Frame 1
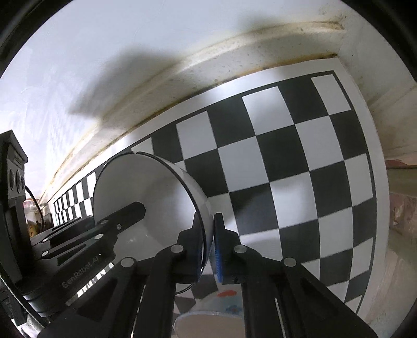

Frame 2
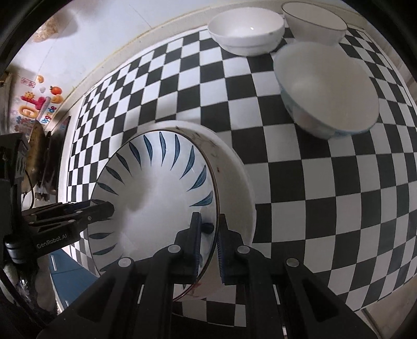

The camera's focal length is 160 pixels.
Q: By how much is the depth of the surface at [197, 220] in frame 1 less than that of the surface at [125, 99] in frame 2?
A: 0.178 m
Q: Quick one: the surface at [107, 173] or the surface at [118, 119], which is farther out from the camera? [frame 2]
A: the surface at [118, 119]
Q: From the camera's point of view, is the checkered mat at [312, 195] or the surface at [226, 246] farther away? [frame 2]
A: the checkered mat at [312, 195]
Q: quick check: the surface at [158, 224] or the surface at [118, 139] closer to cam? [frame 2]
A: the surface at [158, 224]
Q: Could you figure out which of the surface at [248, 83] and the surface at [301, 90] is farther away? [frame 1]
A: the surface at [248, 83]
